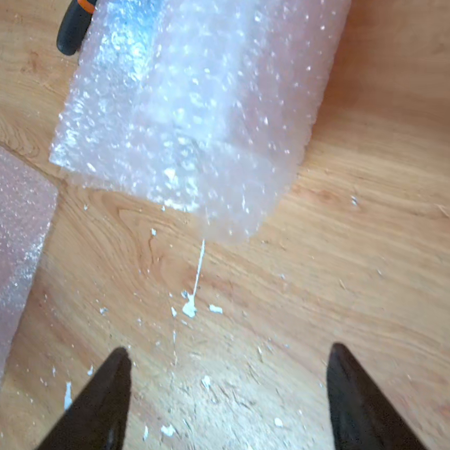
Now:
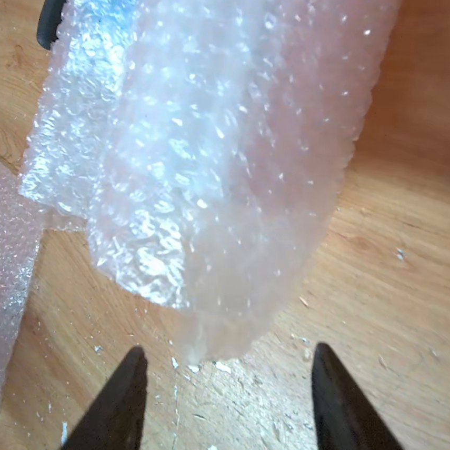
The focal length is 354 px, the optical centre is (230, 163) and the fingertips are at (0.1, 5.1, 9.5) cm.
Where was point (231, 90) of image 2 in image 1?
[232, 60]
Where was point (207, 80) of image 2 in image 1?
[215, 54]
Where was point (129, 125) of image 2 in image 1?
[157, 87]
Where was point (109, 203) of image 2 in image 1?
[142, 143]
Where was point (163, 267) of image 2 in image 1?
[183, 183]
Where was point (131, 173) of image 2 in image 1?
[157, 122]
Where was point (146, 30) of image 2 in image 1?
[171, 22]
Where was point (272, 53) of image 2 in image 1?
[259, 36]
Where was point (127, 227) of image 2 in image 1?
[156, 157]
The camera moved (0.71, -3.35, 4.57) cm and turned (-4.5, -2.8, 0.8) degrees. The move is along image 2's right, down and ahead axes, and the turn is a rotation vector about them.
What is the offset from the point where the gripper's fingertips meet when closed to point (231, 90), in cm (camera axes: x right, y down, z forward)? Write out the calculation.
In image 1: (232, 60)
Lens distortion: small, but non-square pixels can throw off triangulation
Depth ≈ 10.7 cm
Right of the camera = (x - centre x) * depth / focal length = (231 - 230) * 10.7 / 354 = 0.0 cm
Down from the camera = (y - centre y) * depth / focal length = (90 - 163) * 10.7 / 354 = -2.2 cm
Offset = (right, down, depth) - fingertips = (0.0, -2.2, 10.7) - (0.1, 5.1, 9.5) = (-0.1, -7.3, 1.2) cm
If I closed now, would that point be between the fingertips? no
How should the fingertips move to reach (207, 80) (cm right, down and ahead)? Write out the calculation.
In image 1: (215, 54)
Lens distortion: small, but non-square pixels can throw off triangulation
Depth ≈ 11.0 cm
Right of the camera ≈ -0.7 cm
Down from the camera ≈ -2.4 cm
Offset = (right, down, depth) - fingertips = (-0.7, -2.4, 11.0) - (0.1, 5.1, 9.5) = (-0.8, -7.5, 1.5) cm
If I closed now, would that point be between the fingertips? no
